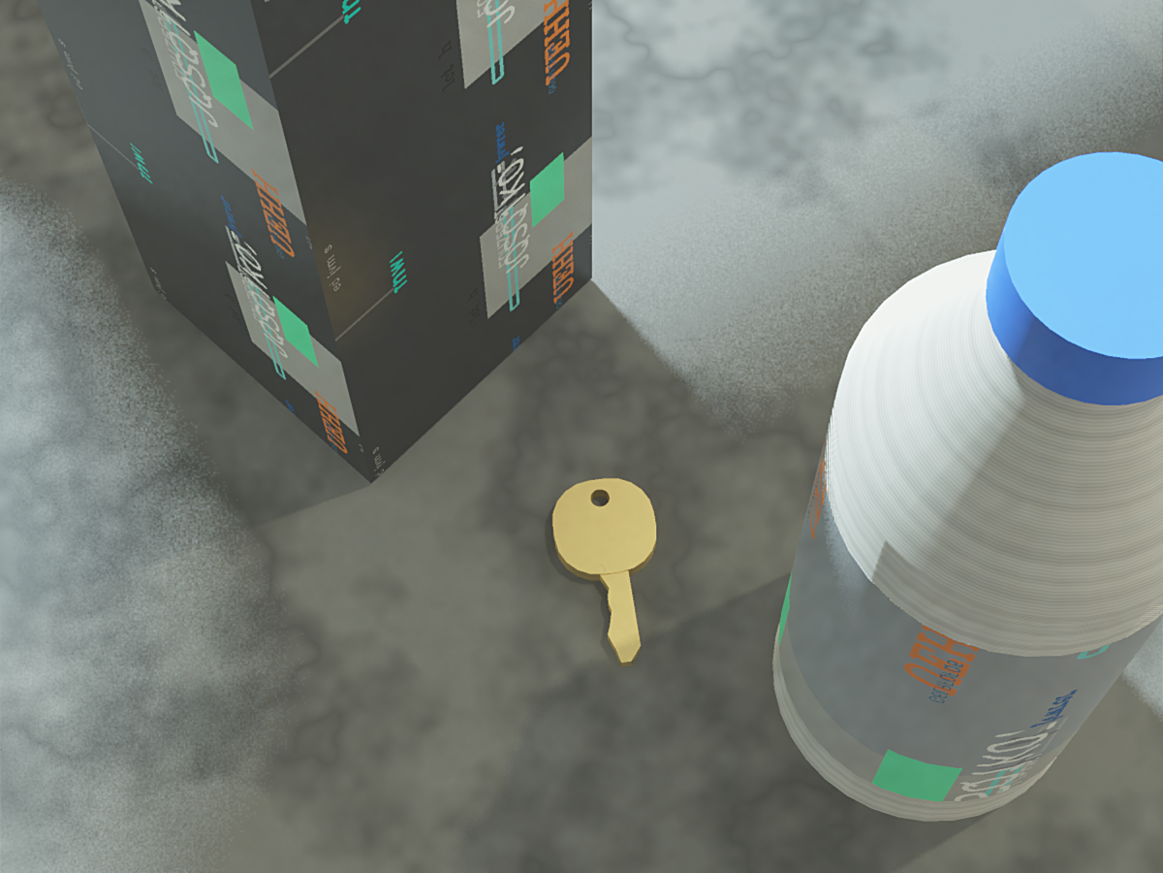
1. Would you say the key at pixel (608, 548) sits under 8 inches away from the camera? (Y/N)
N.
2. Between point (990, 497) and point (990, 370), what's the distance? Answer in inches. Number only.
0.7
3. distance from camera to the bottle at pixel (987, 506)? Answer in inches. Number only.
10.7
4. For this image, determine the depth of point (833, 444). Answer in inches. Number only.
11.7
